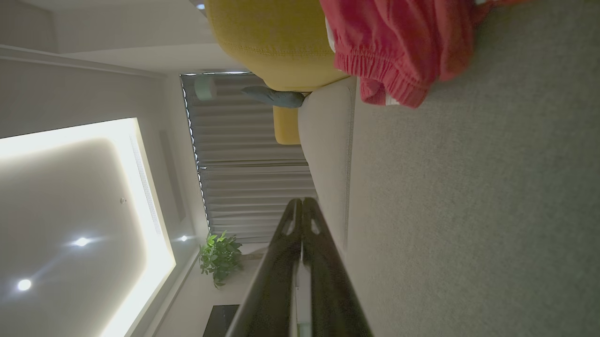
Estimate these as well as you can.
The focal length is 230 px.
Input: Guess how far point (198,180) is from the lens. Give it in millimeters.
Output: About 4007 mm
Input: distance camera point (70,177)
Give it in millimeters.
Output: About 1888 mm
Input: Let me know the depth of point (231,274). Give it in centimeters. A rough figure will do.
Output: About 367 cm
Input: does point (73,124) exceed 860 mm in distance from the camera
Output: Yes
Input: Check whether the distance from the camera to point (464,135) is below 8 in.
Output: Yes
